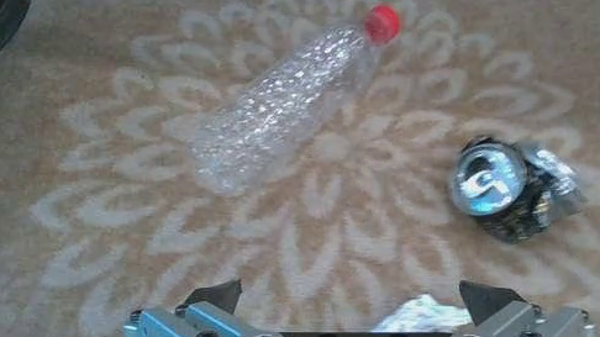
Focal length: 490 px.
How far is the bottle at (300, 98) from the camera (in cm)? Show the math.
Actual size ≈ 22.8 cm
Endpoints: (197, 179), (399, 21)
Size in pixels = √((399 − 197)² + (179 − 21)²) = 256 px
Depth = focal length × actual size / size in pixels = 490 × 22.8 / 256 = 43.6 cm
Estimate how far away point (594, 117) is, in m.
0.424
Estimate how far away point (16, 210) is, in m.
0.357
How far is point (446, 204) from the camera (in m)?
0.370
